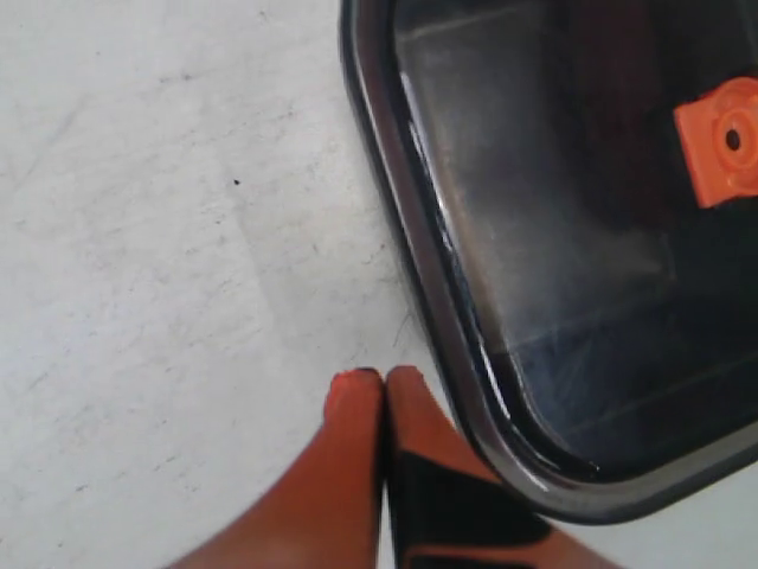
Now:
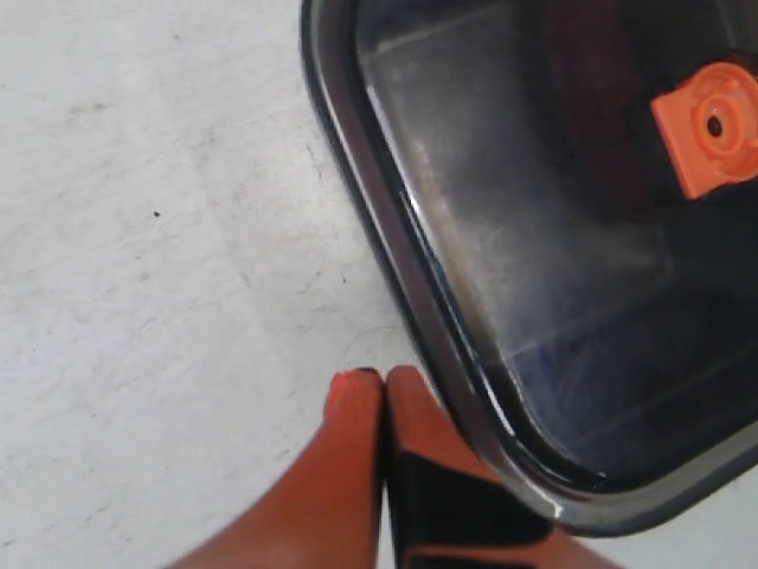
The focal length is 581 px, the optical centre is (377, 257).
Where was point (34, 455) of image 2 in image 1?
[111, 406]
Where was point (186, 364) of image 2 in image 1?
[255, 327]
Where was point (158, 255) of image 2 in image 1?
[234, 222]
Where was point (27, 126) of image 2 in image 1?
[120, 92]
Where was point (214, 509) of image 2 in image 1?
[275, 466]
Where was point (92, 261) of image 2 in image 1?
[174, 224]
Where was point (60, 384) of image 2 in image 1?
[139, 340]
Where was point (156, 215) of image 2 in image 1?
[235, 184]
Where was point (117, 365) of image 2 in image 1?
[192, 325]
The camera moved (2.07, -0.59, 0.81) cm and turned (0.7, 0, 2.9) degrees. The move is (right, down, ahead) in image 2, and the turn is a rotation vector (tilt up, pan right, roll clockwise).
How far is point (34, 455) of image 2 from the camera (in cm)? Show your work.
Match in image 1: (111, 406)
Lens distortion: small
Corrected for the turn = (111, 406) rotated by (-0.7, 0, -2.9) degrees = (118, 427)
Parallax in x = 118 - 34 = 84 px
Pixels from centre = 118 - 377 = -259 px
Depth = (focal length * move right - pixels from centre * move ahead) / parallax = (581 * 2.07 - (-259) * 0.81) / 84 = (1202.67 - (-209.79)) / 84 = 1412.46 / 84 = 16.8 cm
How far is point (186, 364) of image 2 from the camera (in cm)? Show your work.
Match in image 1: (255, 327)
Lens distortion: small
Corrected for the turn = (255, 327) rotated by (-0.7, 0, -2.9) degrees = (259, 340)
Parallax in x = 259 - 186 = 73 px
Pixels from centre = 259 - 377 = -118 px
Depth = (focal length * move right - pixels from centre * move ahead) / parallax = (581 * 2.07 - (-118) * 0.81) / 73 = (1202.67 - (-95.58)) / 73 = 1298.25 / 73 = 17.8 cm
